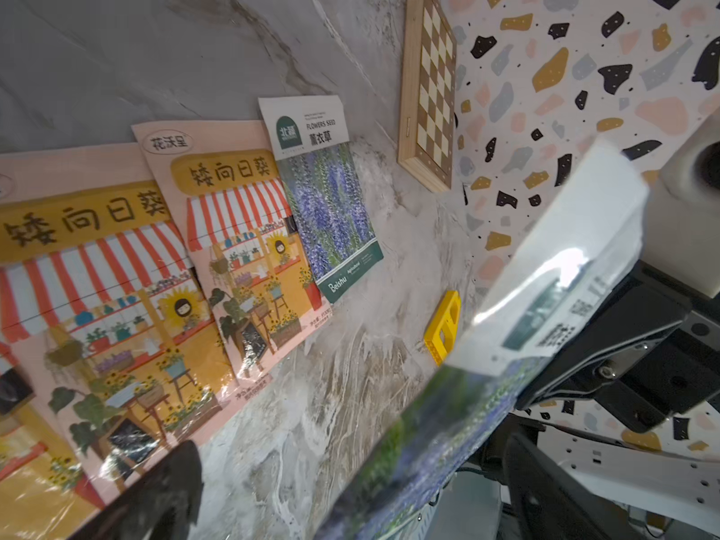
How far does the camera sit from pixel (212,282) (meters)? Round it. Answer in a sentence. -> In camera coordinates, pixel (212,282) has a depth of 0.20 meters.
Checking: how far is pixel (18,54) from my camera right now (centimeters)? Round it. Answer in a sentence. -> The camera sees pixel (18,54) at a depth of 14 centimeters.
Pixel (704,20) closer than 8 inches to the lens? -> no
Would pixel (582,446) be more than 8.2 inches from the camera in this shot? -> yes
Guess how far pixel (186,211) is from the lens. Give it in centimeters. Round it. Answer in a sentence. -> The range from the camera to pixel (186,211) is 19 centimeters.
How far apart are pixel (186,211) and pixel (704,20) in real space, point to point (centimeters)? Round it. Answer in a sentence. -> A straight line from pixel (186,211) to pixel (704,20) would be 69 centimeters long.
